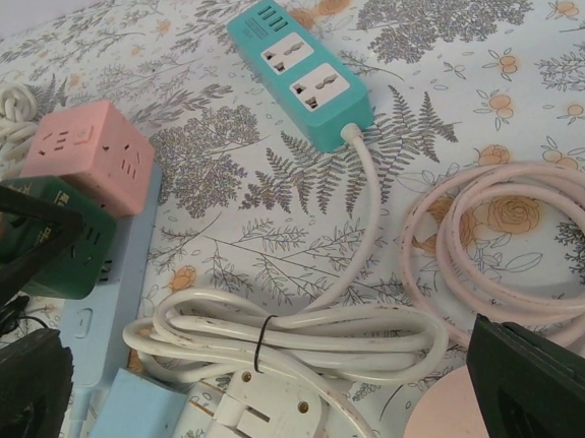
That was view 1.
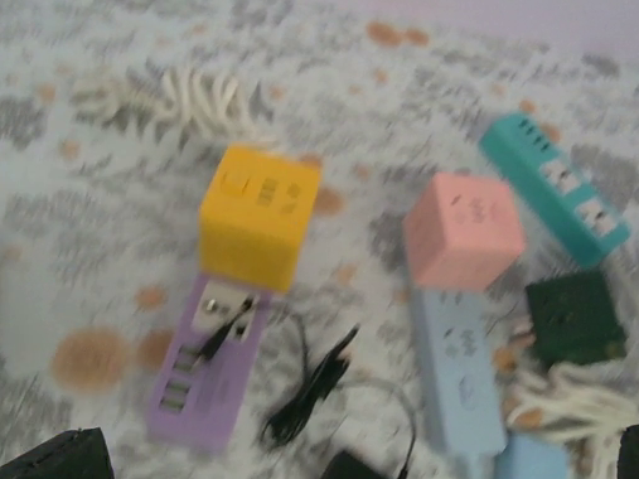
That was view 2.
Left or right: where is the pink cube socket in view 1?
left
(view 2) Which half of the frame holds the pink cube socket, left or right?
right
